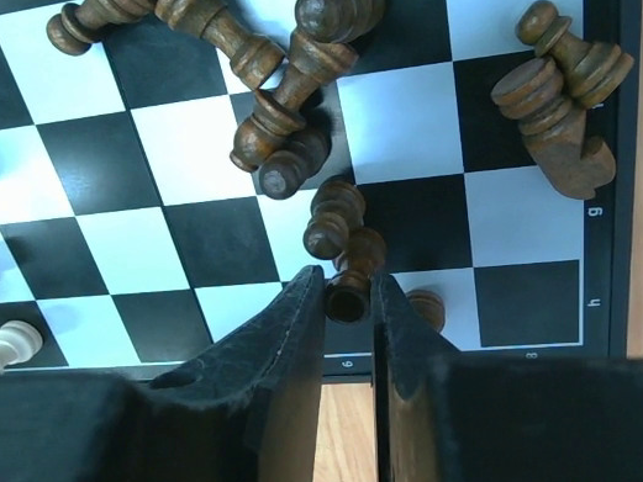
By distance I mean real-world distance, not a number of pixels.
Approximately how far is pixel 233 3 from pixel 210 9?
1.2 cm

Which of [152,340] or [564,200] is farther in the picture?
[152,340]

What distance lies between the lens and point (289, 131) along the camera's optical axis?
0.449 feet

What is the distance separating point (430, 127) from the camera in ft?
0.472

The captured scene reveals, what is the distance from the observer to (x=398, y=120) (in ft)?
0.475

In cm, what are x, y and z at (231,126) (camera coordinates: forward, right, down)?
(15.7, -2.6, -3.4)

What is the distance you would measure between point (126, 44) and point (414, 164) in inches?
3.46

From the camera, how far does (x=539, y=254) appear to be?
0.155 metres

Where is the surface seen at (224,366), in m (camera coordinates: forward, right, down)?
(0.082, -0.014, 0.019)

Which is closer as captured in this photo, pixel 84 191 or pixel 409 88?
pixel 409 88

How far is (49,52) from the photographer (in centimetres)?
15.7

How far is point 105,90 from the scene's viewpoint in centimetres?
15.9

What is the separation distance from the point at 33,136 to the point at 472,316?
15.0 centimetres

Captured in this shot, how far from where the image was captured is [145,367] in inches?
8.37

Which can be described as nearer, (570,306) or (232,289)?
(570,306)

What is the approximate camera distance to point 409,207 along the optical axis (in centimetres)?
15.7

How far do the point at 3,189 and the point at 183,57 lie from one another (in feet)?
0.271

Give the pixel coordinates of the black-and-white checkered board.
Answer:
(616, 110)
